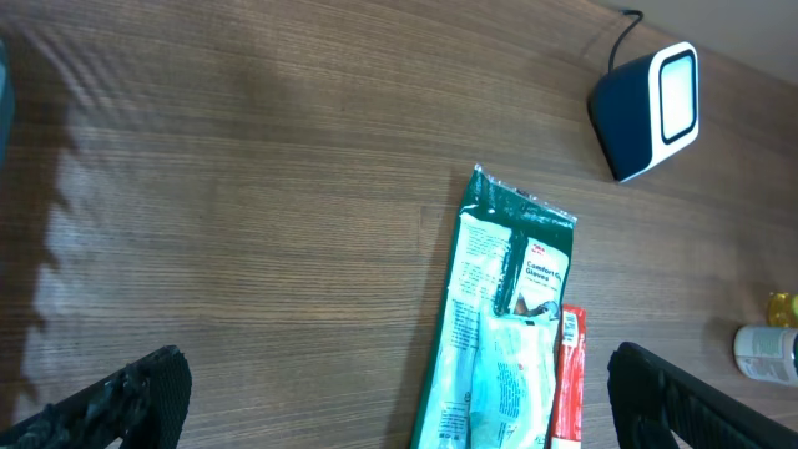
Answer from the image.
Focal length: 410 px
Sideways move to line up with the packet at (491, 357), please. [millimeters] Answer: Right: 72 mm.
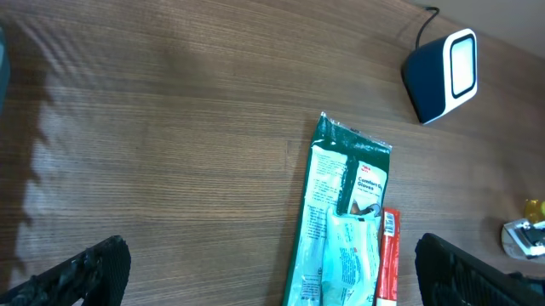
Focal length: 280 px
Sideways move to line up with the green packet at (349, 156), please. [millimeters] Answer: Right: 101 mm.
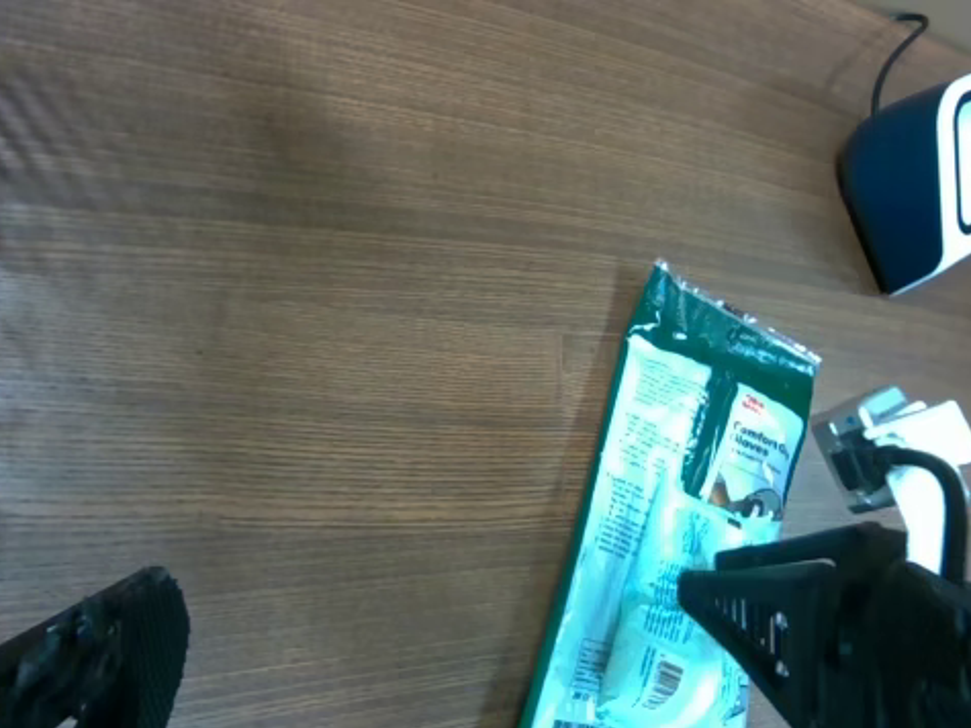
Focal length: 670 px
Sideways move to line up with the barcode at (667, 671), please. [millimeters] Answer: Right: 66 mm.
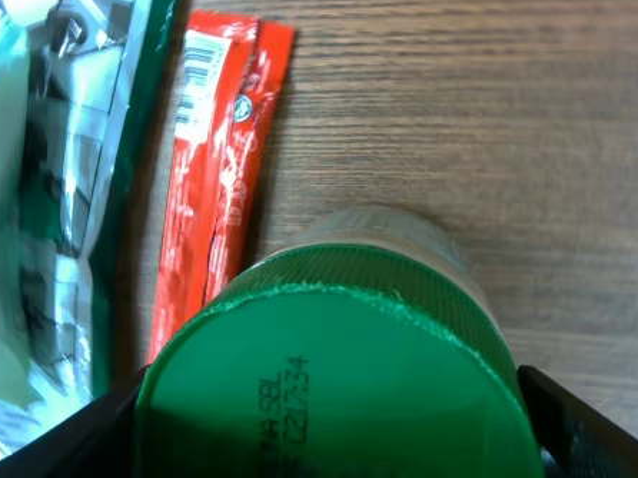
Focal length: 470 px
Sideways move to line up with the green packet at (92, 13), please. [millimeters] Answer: Left: 75 mm.
